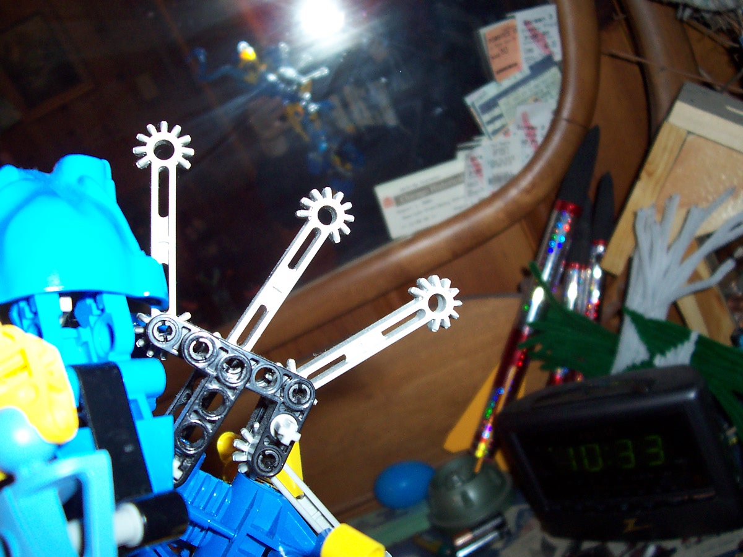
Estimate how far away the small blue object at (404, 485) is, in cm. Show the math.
Edges: (374, 485), (428, 485)
Actual size: about 5.2 cm
Size in pixels = 428 - 374 = 54 px
Focal length: about 790 px
Distance = focal length * actual size / size in pixels = 790 * 5.2 / 54 = 76.1 cm
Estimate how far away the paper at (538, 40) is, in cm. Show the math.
Edges: (548, 4), (558, 62)
Actual size: about 5.1 cm
Size in pixels = sqrt((558 - 548)^2 + (62 - 4)^2) = 59 px
Distance = focal length * actual size / size in pixels = 790 * 5.1 / 59 = 68.3 cm
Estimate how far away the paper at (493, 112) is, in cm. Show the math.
Edges: (467, 107), (530, 70)
Actual size: about 6.3 cm
Size in pixels = sqrt((530 - 467)^2 + (107 - 70)^2) = 73 px
Distance = focal length * actual size / size in pixels = 790 * 6.3 / 73 = 68.2 cm
